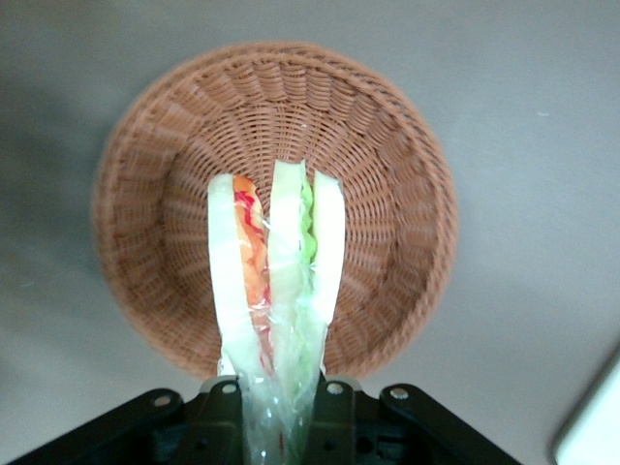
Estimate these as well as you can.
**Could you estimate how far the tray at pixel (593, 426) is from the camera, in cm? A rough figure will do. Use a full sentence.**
The tray at pixel (593, 426) appears at a camera distance of 40 centimeters.

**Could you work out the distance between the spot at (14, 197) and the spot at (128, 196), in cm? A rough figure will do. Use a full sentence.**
The spot at (14, 197) and the spot at (128, 196) are 13 centimeters apart.

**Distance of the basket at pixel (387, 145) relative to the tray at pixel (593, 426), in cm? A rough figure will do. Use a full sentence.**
The straight-line distance between the tray at pixel (593, 426) and the basket at pixel (387, 145) is 38 centimeters.

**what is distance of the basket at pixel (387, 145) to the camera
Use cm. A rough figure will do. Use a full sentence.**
The basket at pixel (387, 145) has a depth from the camera of 31 centimeters.

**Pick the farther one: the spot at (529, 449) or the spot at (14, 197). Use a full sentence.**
Of the spot at (529, 449) and the spot at (14, 197), the more distant from the viewpoint is the spot at (529, 449).

